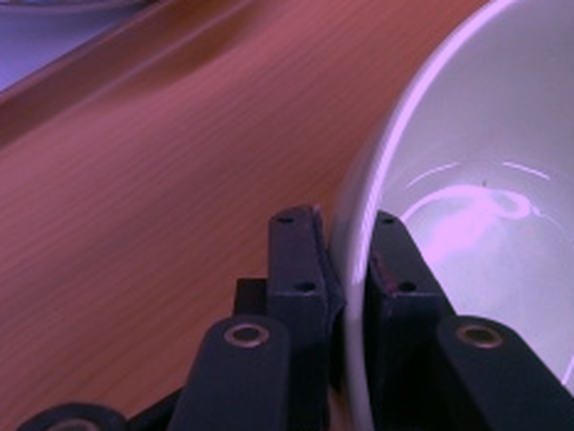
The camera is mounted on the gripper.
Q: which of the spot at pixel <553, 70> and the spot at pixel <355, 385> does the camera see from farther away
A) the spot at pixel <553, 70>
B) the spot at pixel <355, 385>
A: A)
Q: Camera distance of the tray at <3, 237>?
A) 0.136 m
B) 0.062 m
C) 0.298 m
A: A)
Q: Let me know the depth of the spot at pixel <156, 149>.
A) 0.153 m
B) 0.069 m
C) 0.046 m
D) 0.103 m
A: A)
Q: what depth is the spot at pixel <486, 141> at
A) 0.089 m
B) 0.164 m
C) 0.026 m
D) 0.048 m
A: B)
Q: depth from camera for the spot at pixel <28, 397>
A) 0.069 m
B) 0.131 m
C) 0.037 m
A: B)
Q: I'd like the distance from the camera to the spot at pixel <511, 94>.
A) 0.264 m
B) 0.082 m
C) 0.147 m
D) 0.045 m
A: C)
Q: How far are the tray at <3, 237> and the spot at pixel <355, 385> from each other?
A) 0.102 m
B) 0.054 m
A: A)
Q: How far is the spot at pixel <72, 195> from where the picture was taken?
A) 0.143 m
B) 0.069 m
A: A)
